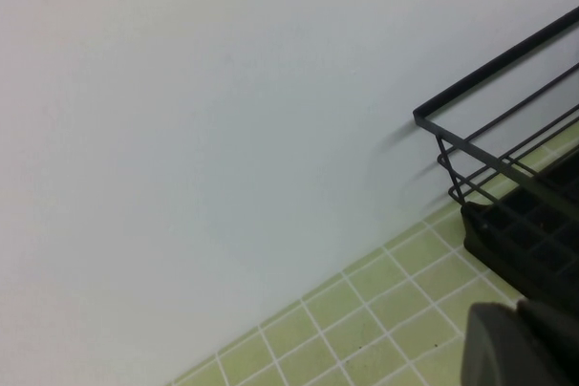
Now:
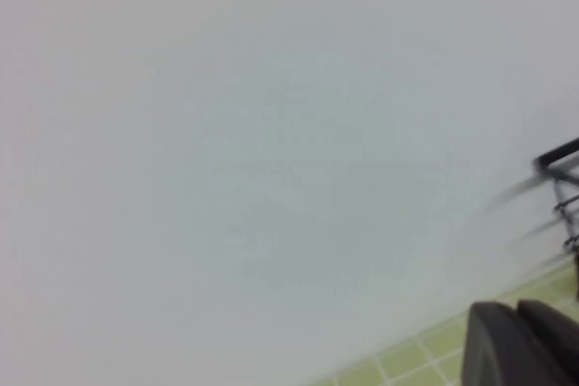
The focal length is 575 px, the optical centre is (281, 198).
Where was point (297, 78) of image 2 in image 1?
[76, 8]
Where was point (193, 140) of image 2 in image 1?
out of view
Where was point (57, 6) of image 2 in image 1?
out of view
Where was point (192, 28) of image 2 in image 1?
out of view
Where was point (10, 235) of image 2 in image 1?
out of view
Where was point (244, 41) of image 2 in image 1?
out of view
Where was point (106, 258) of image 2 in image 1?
out of view
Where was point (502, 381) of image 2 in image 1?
on the gripper
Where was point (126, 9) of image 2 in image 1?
out of view
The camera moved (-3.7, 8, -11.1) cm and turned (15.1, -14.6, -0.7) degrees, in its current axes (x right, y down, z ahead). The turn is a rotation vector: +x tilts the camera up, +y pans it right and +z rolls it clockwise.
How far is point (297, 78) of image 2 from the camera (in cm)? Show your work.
Match in image 1: (76, 8)
Lens distortion: small
Without the rotation = (76, 8) rotated by (-15.1, 14.6, 0.7) degrees = (238, 171)
Parallax in y = 171 - 78 = 93 px
Pixels from centre = 171 - 198 = -27 px
Depth = (focal length · move down - pixels from centre · move ahead) / parallax = (575 · 8 - (-27) · (-11.1)) / 93 = (4600 - 299.7) / 93 = 4300.3 / 93 = 46.2 cm
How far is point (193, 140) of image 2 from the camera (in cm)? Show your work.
Match in image 1: out of view, so can't triangulate
Estimated depth ≈ 45.9 cm
